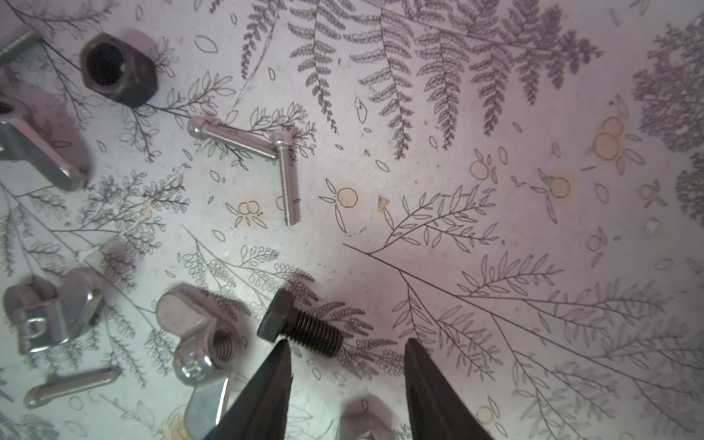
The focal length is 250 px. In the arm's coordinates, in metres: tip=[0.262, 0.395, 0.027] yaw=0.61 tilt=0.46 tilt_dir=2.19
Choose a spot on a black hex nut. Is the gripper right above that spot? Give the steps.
Black hex nut: pixel (118, 70)
Spot straight below the gripper: (349, 338)
Offset right in the image ≈ -0.096 m
Offset up in the image ≈ 0.106 m
Image right, in the arm's axes = (cos(yaw), sin(yaw)) = (cos(0.61), sin(0.61)) = (0.820, 0.573)
Image up, in the arm's axes = (-sin(yaw), cos(yaw)) = (-0.573, 0.820)
Move = offset right × image right + offset up × image up = -0.096 × (0.820, 0.573) + 0.106 × (-0.573, 0.820) = (-0.139, 0.032) m
Goal = tip + move = (0.262, 0.395) + (-0.139, 0.032) = (0.123, 0.427) m
Distance to move = √((-0.139)² + 0.032²) = 0.143 m
Lined up (within 0.02 m)? 0.143 ≥ 0.02, so no
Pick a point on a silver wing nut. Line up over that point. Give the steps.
Silver wing nut: pixel (202, 343)
Spot straight below the gripper: (349, 338)
Offset right in the image ≈ -0.056 m
Offset up in the image ≈ 0.005 m (as if seen from straight overhead; perspective puts the point's pixel below the landing spot)
Image right, in the arm's axes = (cos(yaw), sin(yaw)) = (cos(0.61), sin(0.61)) = (0.820, 0.573)
Image up, in the arm's axes = (-sin(yaw), cos(yaw)) = (-0.573, 0.820)
Move = offset right × image right + offset up × image up = -0.056 × (0.820, 0.573) + 0.005 × (-0.573, 0.820) = (-0.049, -0.028) m
Goal = tip + move = (0.262, 0.395) + (-0.049, -0.028) = (0.213, 0.367) m
Distance to move = √((-0.049)² + (-0.028)²) = 0.056 m
Lined up before moving (within 0.02 m)? 0.056 ≥ 0.02, so no
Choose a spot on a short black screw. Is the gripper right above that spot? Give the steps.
Short black screw: pixel (301, 325)
Spot straight below the gripper: (349, 338)
Offset right in the image ≈ -0.018 m
Offset up in the image ≈ 0.010 m
Image right, in the arm's axes = (cos(yaw), sin(yaw)) = (cos(0.61), sin(0.61)) = (0.820, 0.573)
Image up, in the arm's axes = (-sin(yaw), cos(yaw)) = (-0.573, 0.820)
Move = offset right × image right + offset up × image up = -0.018 × (0.820, 0.573) + 0.010 × (-0.573, 0.820) = (-0.020, -0.002) m
Goal = tip + move = (0.262, 0.395) + (-0.020, -0.002) = (0.242, 0.393) m
Distance to move = √((-0.020)² + (-0.002)²) = 0.02010 m
Lined up (within 0.02 m)? 0.02010 ≥ 0.02, so no
